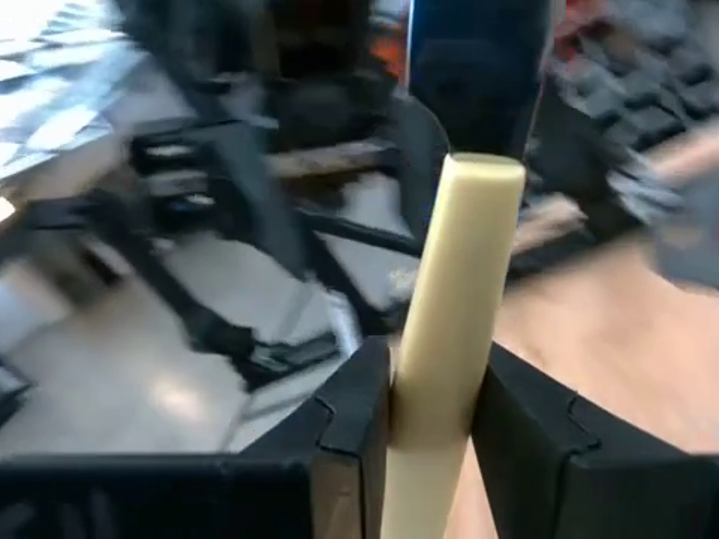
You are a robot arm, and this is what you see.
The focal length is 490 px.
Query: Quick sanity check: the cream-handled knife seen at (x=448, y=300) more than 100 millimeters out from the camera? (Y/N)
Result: N.
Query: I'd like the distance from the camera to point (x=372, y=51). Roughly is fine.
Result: 232 millimeters.
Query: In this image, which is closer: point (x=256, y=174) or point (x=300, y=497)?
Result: Point (x=300, y=497).
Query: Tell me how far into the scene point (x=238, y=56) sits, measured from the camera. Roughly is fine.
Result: 264 millimeters.
